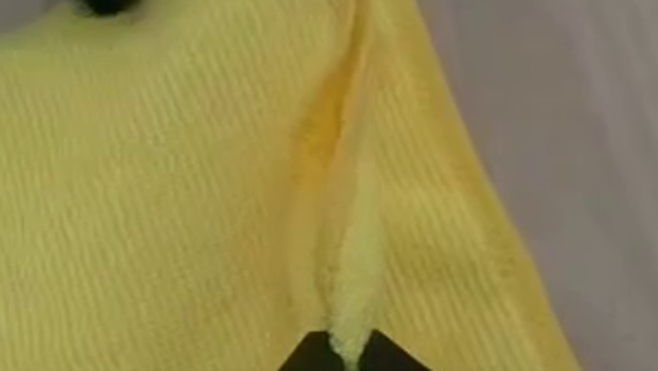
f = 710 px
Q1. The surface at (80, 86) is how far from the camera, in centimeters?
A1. 14.8 cm.

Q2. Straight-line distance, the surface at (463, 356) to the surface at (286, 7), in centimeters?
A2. 7.7 cm.

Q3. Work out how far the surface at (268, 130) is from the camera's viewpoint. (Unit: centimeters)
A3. 14.0 cm.

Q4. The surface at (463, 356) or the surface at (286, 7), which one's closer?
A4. The surface at (463, 356).

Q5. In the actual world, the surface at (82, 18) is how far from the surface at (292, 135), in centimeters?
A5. 5.7 cm.

